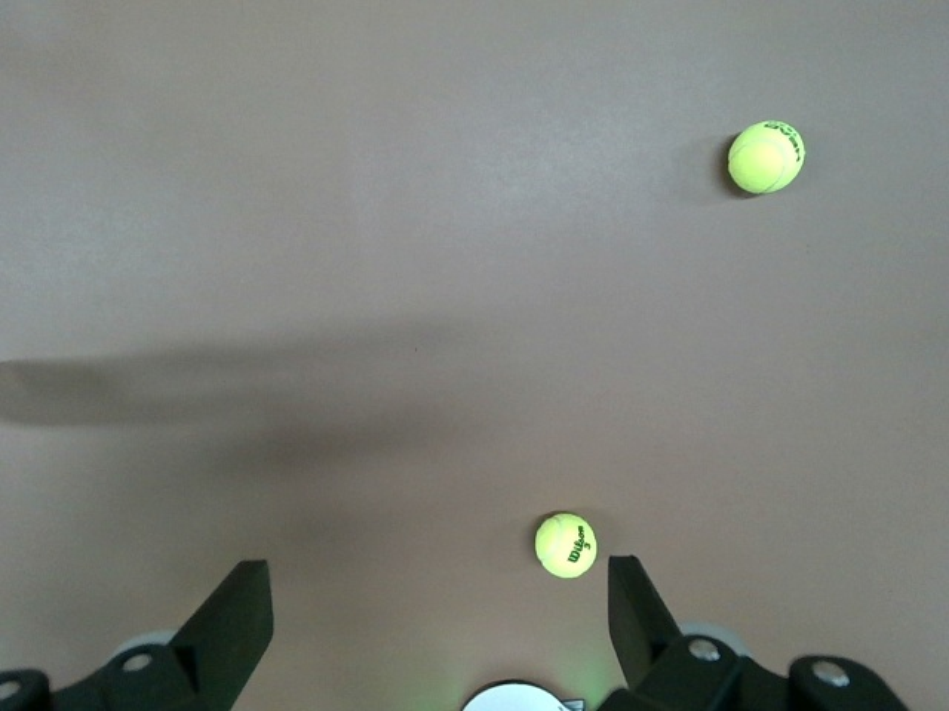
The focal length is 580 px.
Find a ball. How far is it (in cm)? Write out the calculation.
Position in the image: (765, 154)
Opposite edges: (751, 126), (781, 187)
Apparent size = sqrt((781 - 751)**2 + (187 - 126)**2) = 68 px
True size ~ 6.5 cm
Distance from the camera = focal length * true size / apparent size = 580 * 6.5 / 68 = 55.4 cm
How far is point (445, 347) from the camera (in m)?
0.63
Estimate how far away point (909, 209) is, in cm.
59.7
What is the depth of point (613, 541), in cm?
68.0
